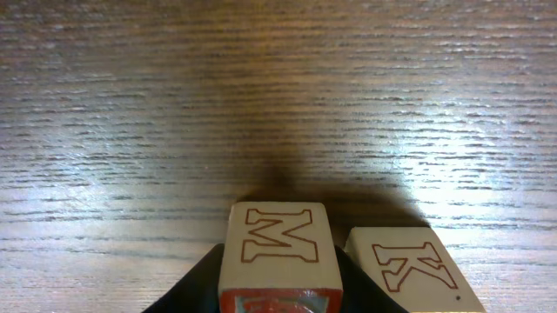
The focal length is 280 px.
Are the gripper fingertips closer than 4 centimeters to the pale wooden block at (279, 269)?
Yes.
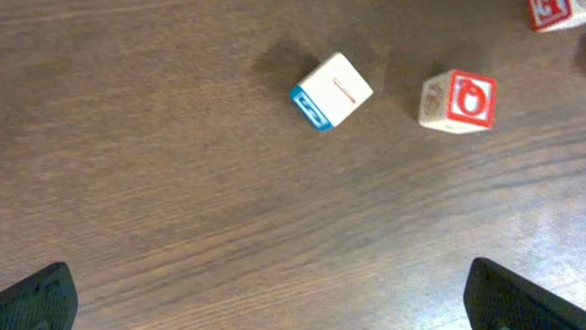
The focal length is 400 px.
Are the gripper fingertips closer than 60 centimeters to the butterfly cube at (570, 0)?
Yes.
